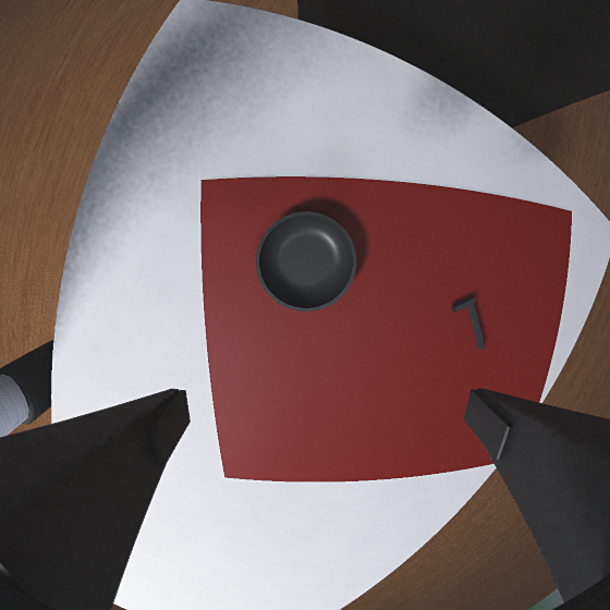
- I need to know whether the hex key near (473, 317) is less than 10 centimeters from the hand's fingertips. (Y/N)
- N
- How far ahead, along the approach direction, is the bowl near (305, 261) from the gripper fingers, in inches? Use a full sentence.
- Ignoring sideways offset, the bowl near (305, 261) is ahead of the fingertips along the tool axis by 7.4 inches.
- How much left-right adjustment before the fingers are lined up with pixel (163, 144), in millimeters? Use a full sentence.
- To be in line with pixel (163, 144), the fingertips should slide 137 millimeters left.
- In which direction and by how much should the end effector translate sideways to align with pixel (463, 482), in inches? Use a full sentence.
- To line the gripper up with pixel (463, 482), it needs to move 8.0 inches right.
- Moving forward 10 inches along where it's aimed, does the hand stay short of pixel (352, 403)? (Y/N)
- N
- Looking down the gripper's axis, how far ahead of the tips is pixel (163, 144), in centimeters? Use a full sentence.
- The axial distance from the jaws to pixel (163, 144) is 19.1 centimeters.
